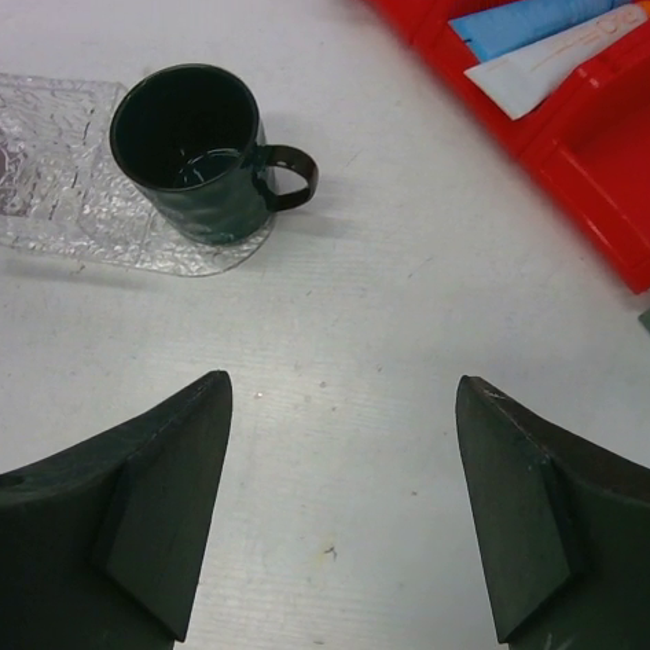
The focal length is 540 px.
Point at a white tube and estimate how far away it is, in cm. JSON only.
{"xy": [521, 79], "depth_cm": 35.4}
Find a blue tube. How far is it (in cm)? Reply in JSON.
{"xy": [494, 32], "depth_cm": 37.4}
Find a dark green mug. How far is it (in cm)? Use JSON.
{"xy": [187, 140], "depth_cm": 37.3}
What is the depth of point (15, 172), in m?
0.318
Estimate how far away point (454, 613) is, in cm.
31.1
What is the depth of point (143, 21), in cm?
45.2
